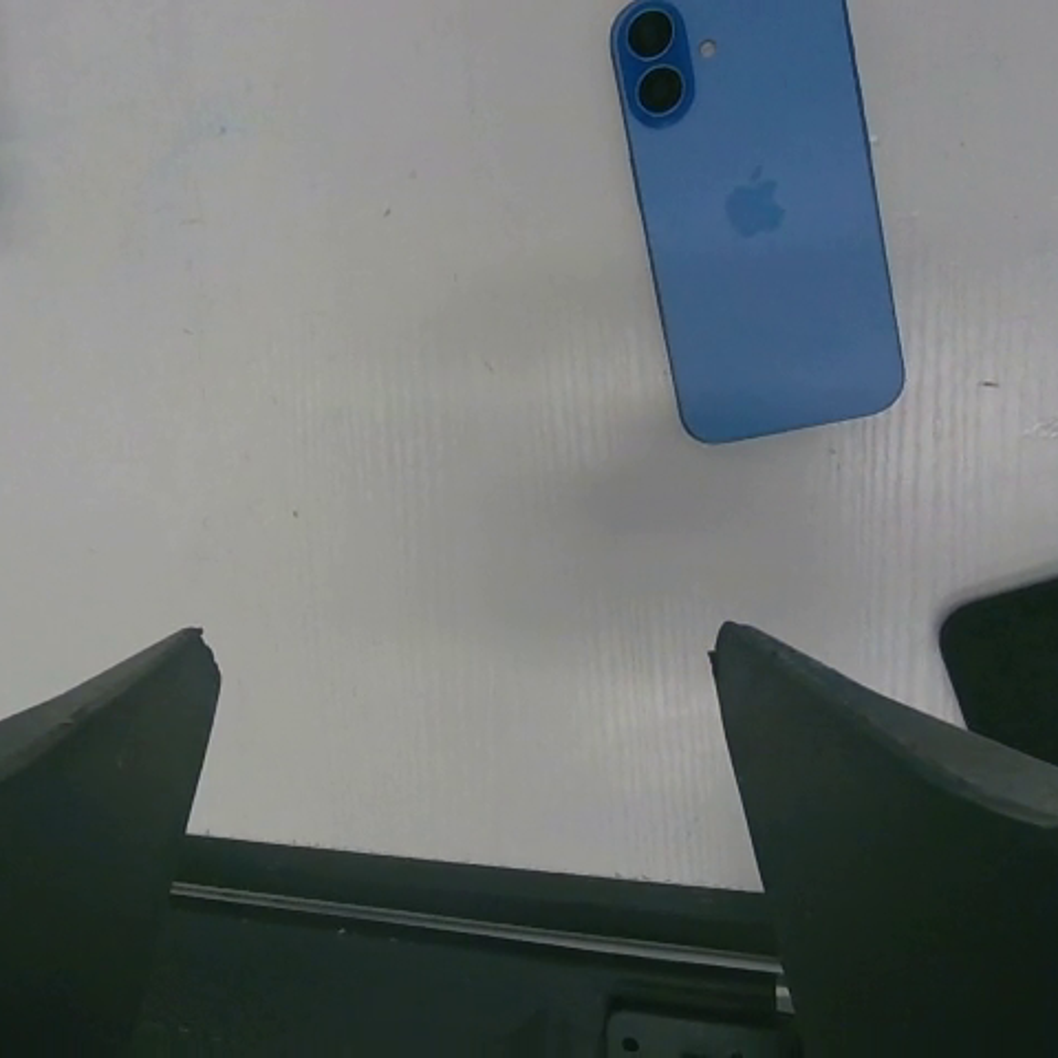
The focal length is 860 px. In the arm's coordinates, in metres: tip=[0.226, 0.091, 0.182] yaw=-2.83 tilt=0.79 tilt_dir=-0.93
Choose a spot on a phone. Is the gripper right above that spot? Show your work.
Phone: at (741, 93)
Where the gripper would land: (614, 523)
Offset right in the image: about 0.038 m
Offset up in the image: about 0.139 m
Image right, in the arm's axes = (cos(yaw), sin(yaw)) = (cos(-2.83), sin(-2.83)) = (-0.952, -0.307)
Image up, in the arm's axes = (-sin(yaw), cos(yaw)) = (0.307, -0.952)
Move = offset right * image right + offset up * image up = 0.038 * (-0.952, -0.307) + 0.139 * (0.307, -0.952) = (0.006, -0.144) m
Target = tip + move = (0.226, 0.091) + (0.006, -0.144) = (0.232, -0.053) m
Distance to move = sqrt(0.006^2 + (-0.144)^2) = 0.144 m
Lined up (within 0.02 m)? 0.144 >= 0.02, so no
